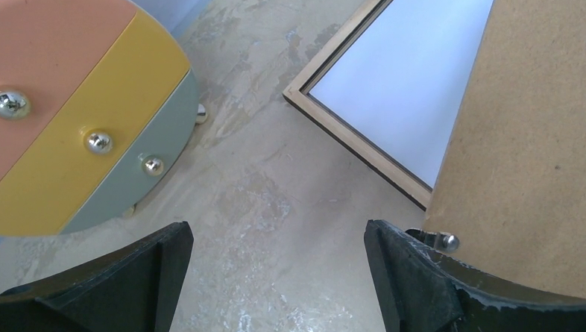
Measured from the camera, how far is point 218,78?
1.421 feet

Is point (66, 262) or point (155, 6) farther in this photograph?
point (155, 6)

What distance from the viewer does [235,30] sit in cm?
44.7

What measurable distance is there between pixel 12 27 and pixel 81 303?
0.706ft

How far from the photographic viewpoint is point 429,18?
15.23 inches

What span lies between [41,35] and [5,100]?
4.8 centimetres

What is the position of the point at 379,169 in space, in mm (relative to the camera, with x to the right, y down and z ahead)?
(93, 4, 344)

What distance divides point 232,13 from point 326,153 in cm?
24.8

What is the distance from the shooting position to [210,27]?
457mm

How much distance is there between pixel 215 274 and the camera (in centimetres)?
36.8

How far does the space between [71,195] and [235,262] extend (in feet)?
0.585

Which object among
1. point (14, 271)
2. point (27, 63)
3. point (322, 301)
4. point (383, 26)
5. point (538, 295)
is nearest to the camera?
point (538, 295)

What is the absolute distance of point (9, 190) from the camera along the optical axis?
25.2 cm

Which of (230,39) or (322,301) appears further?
(230,39)

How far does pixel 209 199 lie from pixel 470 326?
355 millimetres

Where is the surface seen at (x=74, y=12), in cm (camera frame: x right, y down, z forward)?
(-15.0, -10.6, 22.2)

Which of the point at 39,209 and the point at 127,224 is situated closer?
the point at 39,209

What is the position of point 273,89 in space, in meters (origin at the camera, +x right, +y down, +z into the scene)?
(-0.024, -0.096, 0.411)

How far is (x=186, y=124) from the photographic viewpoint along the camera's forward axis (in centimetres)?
37.3

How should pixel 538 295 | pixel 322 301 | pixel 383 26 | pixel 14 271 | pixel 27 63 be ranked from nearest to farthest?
1. pixel 538 295
2. pixel 27 63
3. pixel 322 301
4. pixel 383 26
5. pixel 14 271

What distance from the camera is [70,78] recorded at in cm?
24.1

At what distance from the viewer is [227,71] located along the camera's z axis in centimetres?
43.3

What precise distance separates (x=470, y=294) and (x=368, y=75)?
351mm
